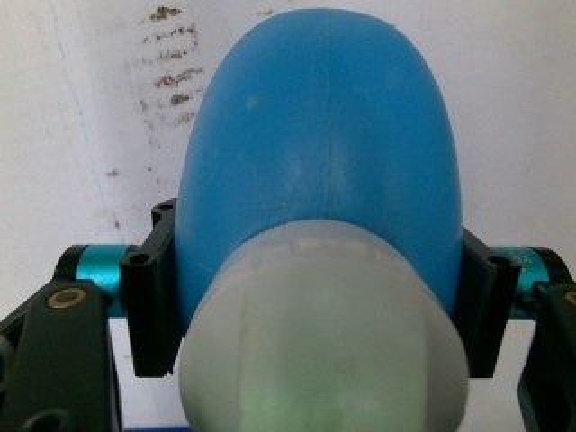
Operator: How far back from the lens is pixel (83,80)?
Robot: The depth is 215 mm.
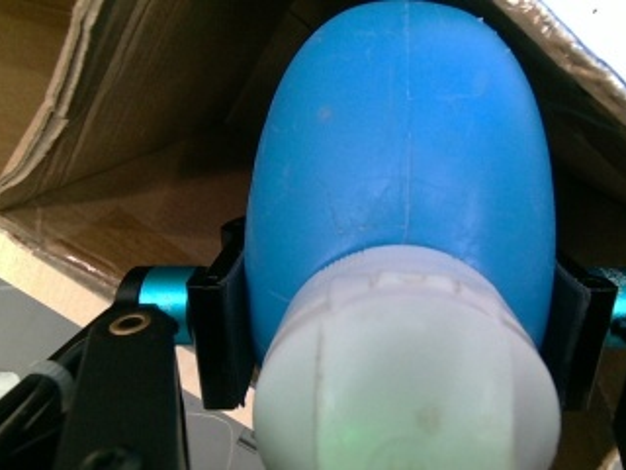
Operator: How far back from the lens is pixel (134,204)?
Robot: The depth is 128 mm.
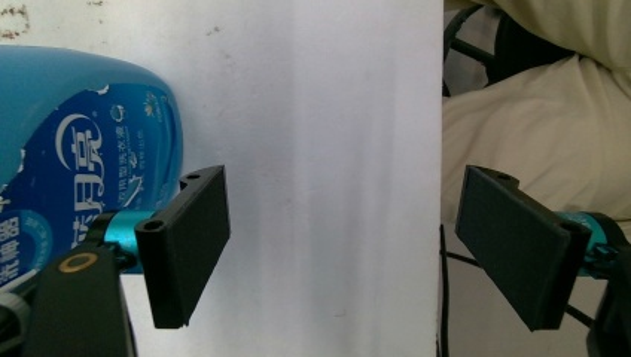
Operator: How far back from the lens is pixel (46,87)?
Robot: The depth is 100 mm.
